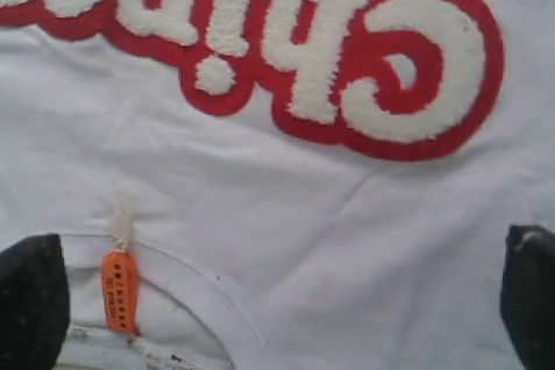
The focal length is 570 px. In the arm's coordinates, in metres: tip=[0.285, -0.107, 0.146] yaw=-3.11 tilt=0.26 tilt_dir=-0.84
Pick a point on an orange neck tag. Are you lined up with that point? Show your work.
Orange neck tag: at (119, 292)
Going straight down, the gripper lands at: (336, 132)
Gap right in the picture ≈ -0.110 m
Gap up in the picture ≈ -0.085 m
Picture right, in the arm's axes = (cos(yaw), sin(yaw)) = (cos(-3.11), sin(-3.11)) = (-1.000, -0.032)
Picture up, in the arm's axes = (-sin(yaw), cos(yaw)) = (0.032, -1.000)
Move = gap right × picture right + gap up × picture up = -0.110 × (-1.000, -0.032) + (-0.085) × (0.032, -1.000) = (0.107, 0.089) m
Goal = tip + move = (0.285, -0.107) + (0.107, 0.089) = (0.392, -0.018) m
Length of the move = √(0.107² + 0.089²) = 0.139 m
Lined up (within 0.02 m)? 0.139 ≥ 0.02, so no
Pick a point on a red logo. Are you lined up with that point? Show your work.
Red logo: at (221, 13)
Going straight down, the gripper lands at: (336, 132)
Gap right in the picture ≈ -0.056 m
Gap up in the picture ≈ 0.057 m
Picture right, in the arm's axes = (cos(yaw), sin(yaw)) = (cos(-3.11), sin(-3.11)) = (-1.000, -0.032)
Picture up, in the arm's axes = (-sin(yaw), cos(yaw)) = (0.032, -1.000)
Move = gap right × picture right + gap up × picture up = -0.056 × (-1.000, -0.032) + 0.057 × (0.032, -1.000) = (0.058, -0.055) m
Goal = tip + move = (0.285, -0.107) + (0.058, -0.055) = (0.343, -0.162) m
Length of the move = √(0.058² + (-0.055)²) = 0.080 m
Lined up (within 0.02 m)? 0.080 ≥ 0.02, so no
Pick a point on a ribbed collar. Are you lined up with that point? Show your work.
Ribbed collar: at (205, 297)
Going straight down, the gripper lands at: (336, 132)
Gap right in the picture ≈ -0.067 m
Gap up in the picture ≈ -0.089 m
Picture right, in the arm's axes = (cos(yaw), sin(yaw)) = (cos(-3.11), sin(-3.11)) = (-1.000, -0.032)
Picture up, in the arm's axes = (-sin(yaw), cos(yaw)) = (0.032, -1.000)
Move = gap right × picture right + gap up × picture up = -0.067 × (-1.000, -0.032) + (-0.089) × (0.032, -1.000) = (0.064, 0.091) m
Goal = tip + move = (0.285, -0.107) + (0.064, 0.091) = (0.349, -0.016) m
Length of the move = √(0.064² + 0.091²) = 0.111 m
Lined up (within 0.02 m)? 0.111 ≥ 0.02, so no
